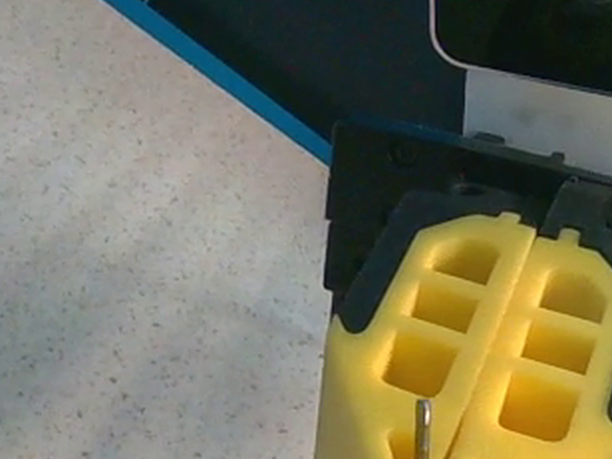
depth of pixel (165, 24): 733 millimeters
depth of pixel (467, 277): 134 millimeters
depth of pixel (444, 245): 133 millimeters
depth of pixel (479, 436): 106 millimeters
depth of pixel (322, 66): 724 millimeters
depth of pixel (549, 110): 162 millimeters
